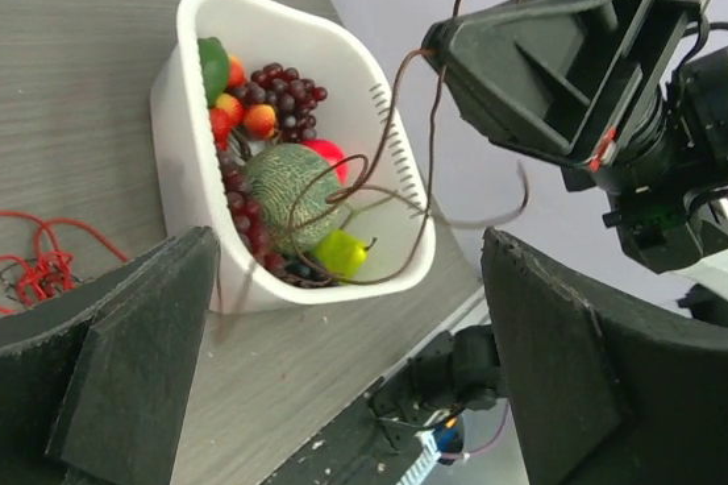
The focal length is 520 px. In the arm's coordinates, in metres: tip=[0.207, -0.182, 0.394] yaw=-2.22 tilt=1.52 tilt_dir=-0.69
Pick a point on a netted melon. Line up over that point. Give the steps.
Netted melon: pixel (283, 169)
Spot straight below the gripper: (13, 429)
Offset right in the image ≈ 0.140 m
Offset up in the image ≈ 0.242 m
Image right, in the arm's axes = (cos(yaw), sin(yaw)) = (cos(-2.22), sin(-2.22)) = (-0.605, -0.797)
Image up, in the arm's axes = (-sin(yaw), cos(yaw)) = (0.797, -0.605)
Move = offset right · image right + offset up · image up = 0.140 · (-0.605, -0.797) + 0.242 · (0.797, -0.605) = (0.108, -0.258) m
Goal = tip + move = (0.207, -0.182) + (0.108, -0.258) = (0.315, -0.440) m
Distance to move = √(0.108² + (-0.258)²) = 0.280 m
Lined up before moving (within 0.02 m)? 0.280 ≥ 0.02, so no
